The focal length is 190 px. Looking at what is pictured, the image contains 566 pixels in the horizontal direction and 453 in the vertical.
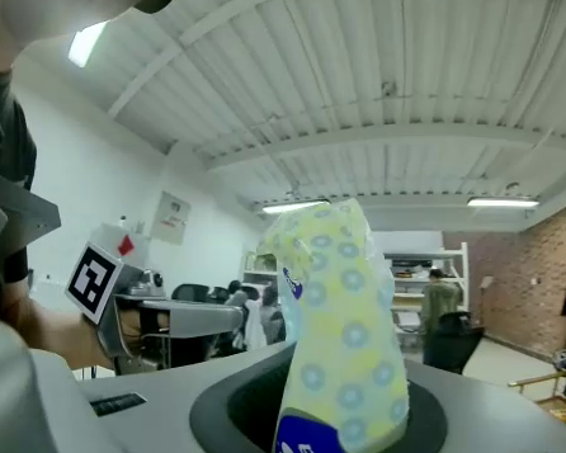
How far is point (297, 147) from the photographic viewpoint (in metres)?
3.181

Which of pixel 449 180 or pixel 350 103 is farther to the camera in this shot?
pixel 449 180

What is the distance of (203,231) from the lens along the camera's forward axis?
4.144m

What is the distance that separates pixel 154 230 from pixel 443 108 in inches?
190.80

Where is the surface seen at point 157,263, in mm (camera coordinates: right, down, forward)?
(-2210, 586, 3100)

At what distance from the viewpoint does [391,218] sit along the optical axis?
4.784 metres

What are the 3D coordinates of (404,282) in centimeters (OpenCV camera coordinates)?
(264.8, 119.9, 353.3)

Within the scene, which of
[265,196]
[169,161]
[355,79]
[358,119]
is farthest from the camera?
[265,196]

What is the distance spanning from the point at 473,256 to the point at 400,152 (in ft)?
14.837

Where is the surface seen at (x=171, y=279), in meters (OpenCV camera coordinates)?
(-2.090, 0.932, 3.304)

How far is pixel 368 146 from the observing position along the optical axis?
312.5 cm

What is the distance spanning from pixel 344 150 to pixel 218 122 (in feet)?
7.507

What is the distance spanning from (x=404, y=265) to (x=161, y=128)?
599.8 centimetres

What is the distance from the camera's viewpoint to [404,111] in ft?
7.329

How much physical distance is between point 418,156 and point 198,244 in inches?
185.24

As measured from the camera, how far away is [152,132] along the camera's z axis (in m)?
3.390

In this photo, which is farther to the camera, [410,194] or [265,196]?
[265,196]

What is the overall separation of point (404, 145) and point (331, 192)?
228.1cm

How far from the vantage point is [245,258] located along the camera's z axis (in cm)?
552.5

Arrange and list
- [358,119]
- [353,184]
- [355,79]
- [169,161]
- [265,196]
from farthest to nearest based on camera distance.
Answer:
[265,196], [353,184], [169,161], [358,119], [355,79]

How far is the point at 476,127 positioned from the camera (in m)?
1.794

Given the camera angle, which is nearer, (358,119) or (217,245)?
(358,119)

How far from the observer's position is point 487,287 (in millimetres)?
3597
